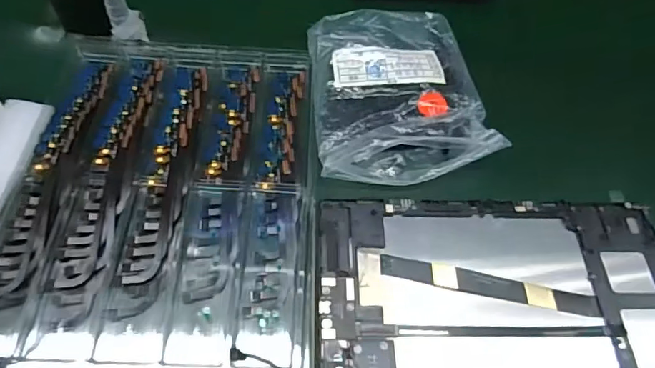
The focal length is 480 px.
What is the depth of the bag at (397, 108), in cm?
41.1
